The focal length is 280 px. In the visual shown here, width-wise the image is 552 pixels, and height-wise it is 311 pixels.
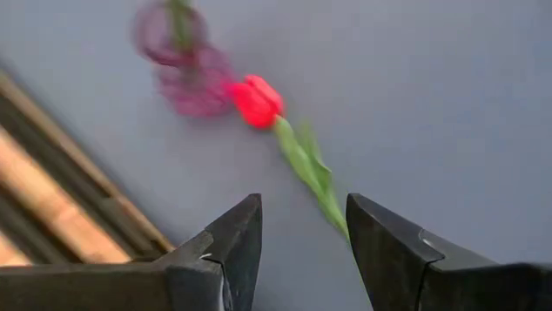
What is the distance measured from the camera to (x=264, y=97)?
0.786 ft

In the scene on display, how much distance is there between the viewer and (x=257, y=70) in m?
0.273

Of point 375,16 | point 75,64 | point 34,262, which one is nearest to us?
point 34,262

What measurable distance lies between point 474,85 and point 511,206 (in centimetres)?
13.2

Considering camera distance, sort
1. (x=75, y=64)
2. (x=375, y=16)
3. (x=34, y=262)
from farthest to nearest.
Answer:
(x=375, y=16) → (x=75, y=64) → (x=34, y=262)

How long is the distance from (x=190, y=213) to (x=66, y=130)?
13.3 cm

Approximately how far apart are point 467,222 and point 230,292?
11.86 inches

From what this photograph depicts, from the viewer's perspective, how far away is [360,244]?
91 mm

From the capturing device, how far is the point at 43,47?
256 millimetres

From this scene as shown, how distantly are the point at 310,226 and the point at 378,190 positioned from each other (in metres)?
0.076

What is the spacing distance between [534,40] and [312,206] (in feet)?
1.002

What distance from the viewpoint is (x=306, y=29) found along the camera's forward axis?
0.923 ft

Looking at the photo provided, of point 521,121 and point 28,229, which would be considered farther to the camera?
point 521,121

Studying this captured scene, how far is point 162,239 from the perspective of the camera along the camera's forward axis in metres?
0.247

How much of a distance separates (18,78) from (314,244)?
0.306 meters

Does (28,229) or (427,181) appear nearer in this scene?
(28,229)

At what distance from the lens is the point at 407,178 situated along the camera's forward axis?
27.9cm

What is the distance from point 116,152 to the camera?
0.254 m

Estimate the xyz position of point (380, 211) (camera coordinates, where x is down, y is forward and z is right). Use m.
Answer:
(0.017, 0.088, 0.033)

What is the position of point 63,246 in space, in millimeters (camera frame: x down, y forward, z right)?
(74, 228, -173)

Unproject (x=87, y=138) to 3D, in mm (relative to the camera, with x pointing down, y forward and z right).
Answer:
(-15, 253, -169)

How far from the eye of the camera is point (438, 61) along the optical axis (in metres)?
0.292
